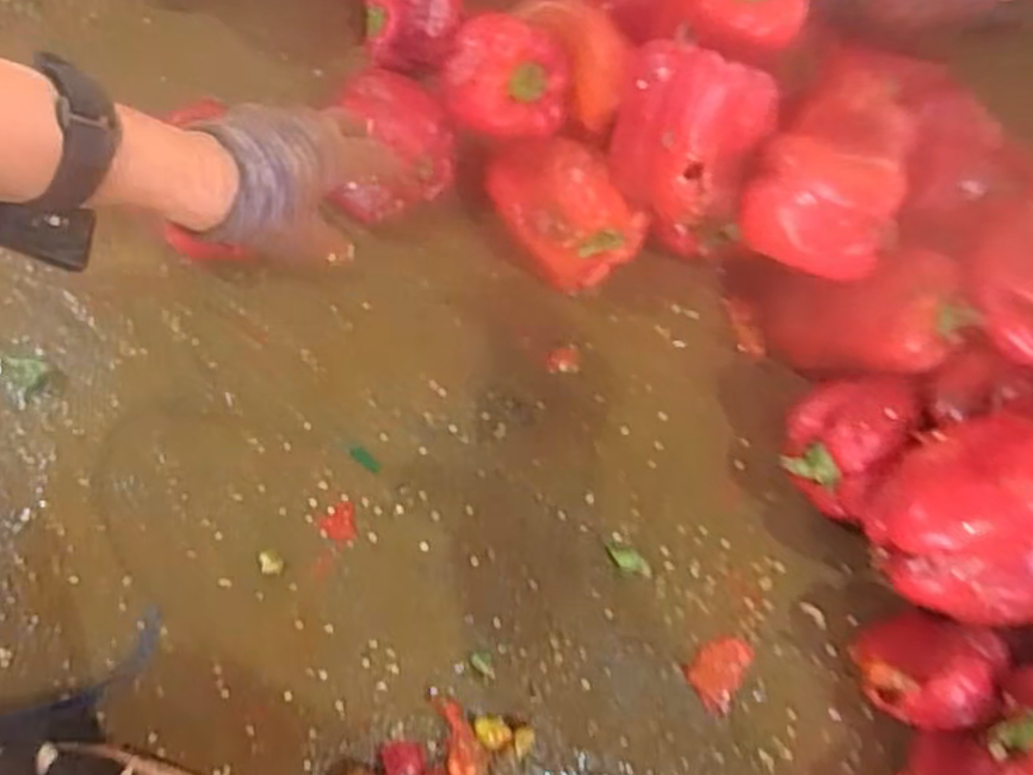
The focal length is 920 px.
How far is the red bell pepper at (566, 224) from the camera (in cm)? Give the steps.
Opposite edges: (505, 144), (607, 278)
True span ≈ 12.2 cm
Span in pixels = √((607 − 505)² + (278 − 144)²) = 168 px
Distance from the camera = focal length × true span ÷ span in pixels = 920 × 12.2 ÷ 168 = 66.8 cm
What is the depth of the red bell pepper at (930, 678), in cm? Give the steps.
Opposite edges: (849, 656), (1011, 656)
True span ≈ 10.0 cm
Span in pixels = 1011 − 849 = 162 px
Distance from the camera = focal length × true span ÷ span in pixels = 920 × 10.0 ÷ 162 = 56.8 cm
